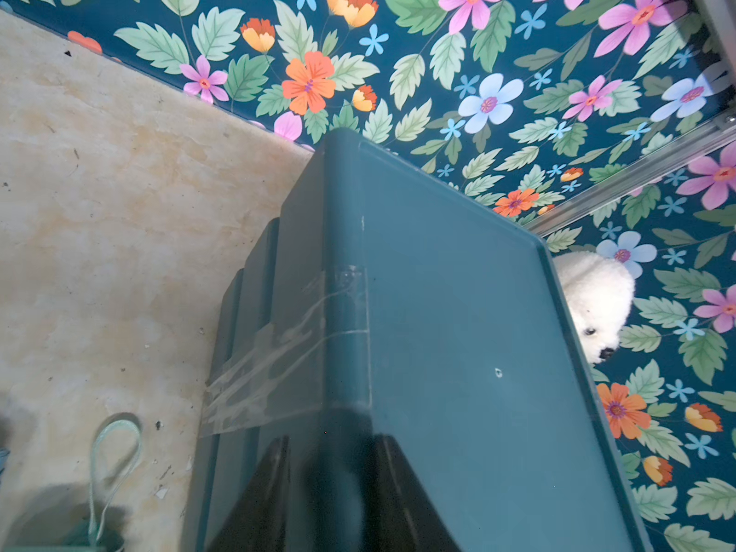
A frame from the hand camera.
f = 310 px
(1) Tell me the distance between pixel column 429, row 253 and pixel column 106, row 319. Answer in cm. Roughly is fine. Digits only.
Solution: 26
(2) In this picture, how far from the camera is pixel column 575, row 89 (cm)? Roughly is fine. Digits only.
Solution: 49
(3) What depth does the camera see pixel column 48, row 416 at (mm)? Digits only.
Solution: 189
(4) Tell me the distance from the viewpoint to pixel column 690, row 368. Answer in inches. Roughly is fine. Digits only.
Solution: 22
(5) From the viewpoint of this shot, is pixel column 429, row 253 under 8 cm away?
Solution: nope
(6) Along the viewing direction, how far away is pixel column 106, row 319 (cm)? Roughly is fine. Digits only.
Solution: 23
